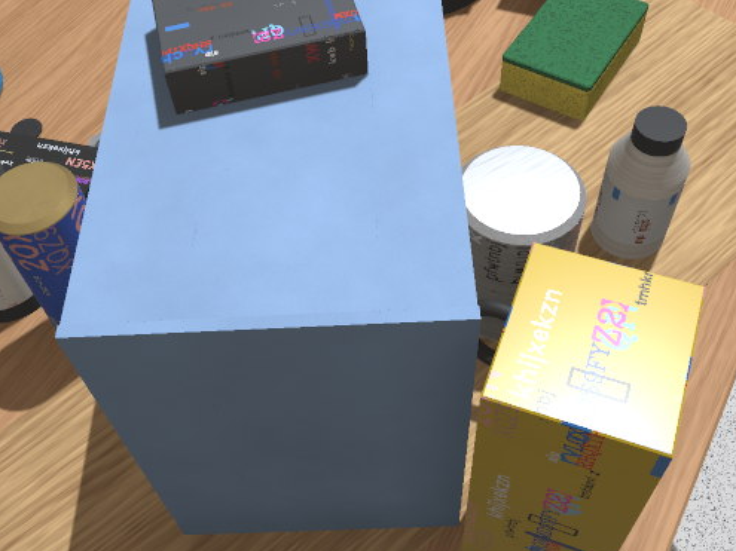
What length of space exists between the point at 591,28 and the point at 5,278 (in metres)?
0.466

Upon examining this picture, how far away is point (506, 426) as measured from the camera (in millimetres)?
317

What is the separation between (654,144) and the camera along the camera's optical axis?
515mm

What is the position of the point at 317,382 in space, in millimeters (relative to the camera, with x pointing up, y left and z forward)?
(-43, 20, 349)

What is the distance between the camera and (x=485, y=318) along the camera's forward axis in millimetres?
537

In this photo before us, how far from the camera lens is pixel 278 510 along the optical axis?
1.525ft

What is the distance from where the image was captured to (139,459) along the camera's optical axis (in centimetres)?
40.7

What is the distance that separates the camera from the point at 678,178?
53.2 cm

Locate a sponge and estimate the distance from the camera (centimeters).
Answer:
(573, 48), 66.1 centimeters

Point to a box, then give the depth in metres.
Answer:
[257, 28], 0.374 metres

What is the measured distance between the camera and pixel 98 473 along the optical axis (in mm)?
518

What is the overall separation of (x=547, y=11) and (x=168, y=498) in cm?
47.4

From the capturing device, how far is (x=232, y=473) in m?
0.422

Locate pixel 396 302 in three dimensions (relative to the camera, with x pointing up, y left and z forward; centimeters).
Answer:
(-1.0, -1.0, 31.9)
